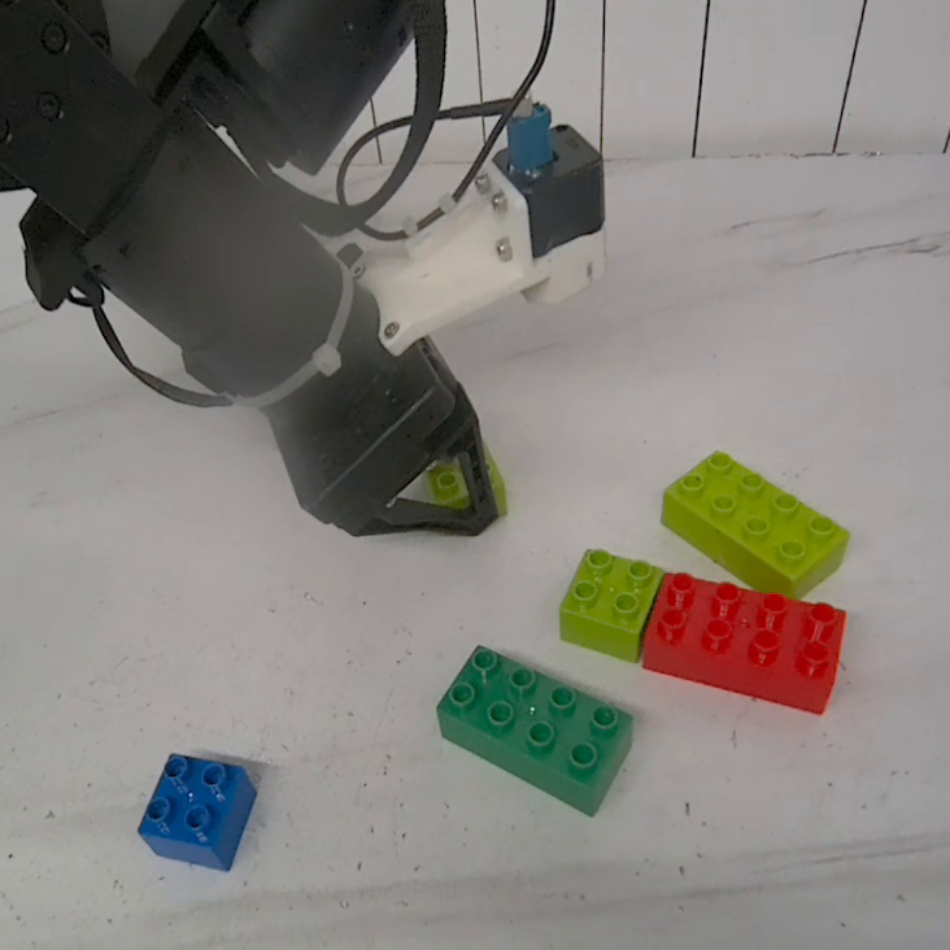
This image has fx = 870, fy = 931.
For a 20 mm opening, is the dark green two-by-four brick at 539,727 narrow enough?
No
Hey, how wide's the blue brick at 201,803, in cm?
3.5
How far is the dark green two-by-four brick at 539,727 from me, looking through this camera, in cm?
30.9
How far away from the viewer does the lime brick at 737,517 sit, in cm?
35.2
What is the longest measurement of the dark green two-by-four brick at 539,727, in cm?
6.5
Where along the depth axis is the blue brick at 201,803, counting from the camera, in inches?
12.6
